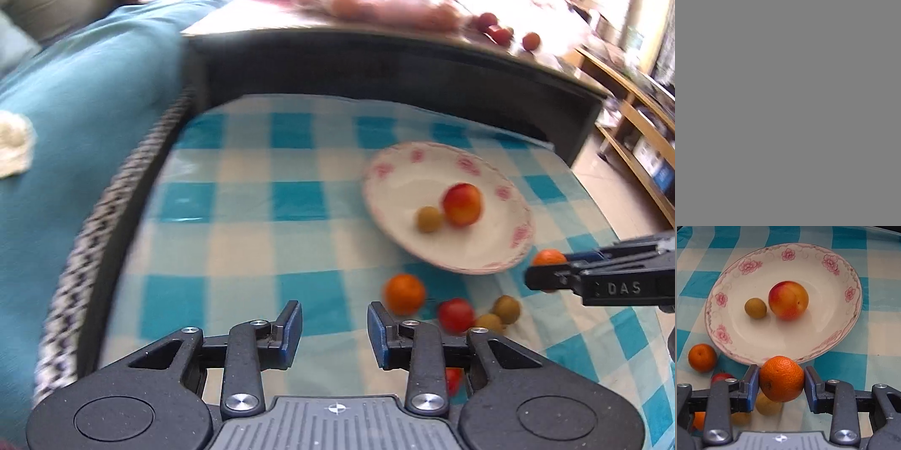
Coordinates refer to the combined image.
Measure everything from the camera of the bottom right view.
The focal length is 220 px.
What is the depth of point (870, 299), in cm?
25.9
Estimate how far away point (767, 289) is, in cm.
29.2
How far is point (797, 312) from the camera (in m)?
0.238
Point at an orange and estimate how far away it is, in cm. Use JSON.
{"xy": [781, 378], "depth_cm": 12.6}
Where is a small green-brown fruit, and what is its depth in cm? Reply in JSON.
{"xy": [755, 308], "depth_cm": 25.7}
